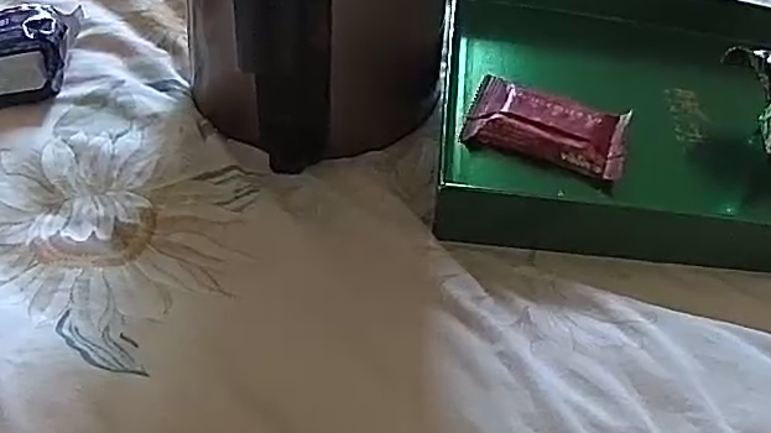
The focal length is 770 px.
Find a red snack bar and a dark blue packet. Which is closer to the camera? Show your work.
Red snack bar: at (548, 130), depth ≈ 39.9 cm
Dark blue packet: at (14, 62), depth ≈ 34.9 cm
Comparison: 34.9 < 39.9
Closer: dark blue packet
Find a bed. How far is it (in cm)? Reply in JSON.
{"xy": [509, 411], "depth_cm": 26.6}
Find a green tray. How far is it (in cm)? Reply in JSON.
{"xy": [707, 238], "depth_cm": 35.2}
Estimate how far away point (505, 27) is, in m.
0.480
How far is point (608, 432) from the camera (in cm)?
26.8
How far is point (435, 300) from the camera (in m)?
0.306
